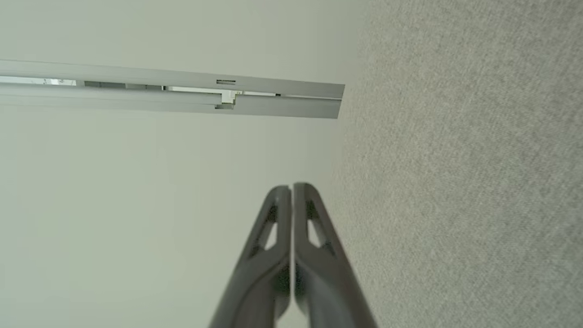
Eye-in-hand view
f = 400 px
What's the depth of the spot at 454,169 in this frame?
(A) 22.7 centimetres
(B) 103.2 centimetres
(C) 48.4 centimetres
A
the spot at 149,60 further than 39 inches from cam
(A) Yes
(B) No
B
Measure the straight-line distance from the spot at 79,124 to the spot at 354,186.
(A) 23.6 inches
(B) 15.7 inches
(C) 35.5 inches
A
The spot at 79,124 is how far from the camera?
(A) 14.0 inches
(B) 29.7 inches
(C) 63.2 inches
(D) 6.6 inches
B
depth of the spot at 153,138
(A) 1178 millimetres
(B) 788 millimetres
B
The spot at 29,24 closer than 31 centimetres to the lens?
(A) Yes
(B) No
B
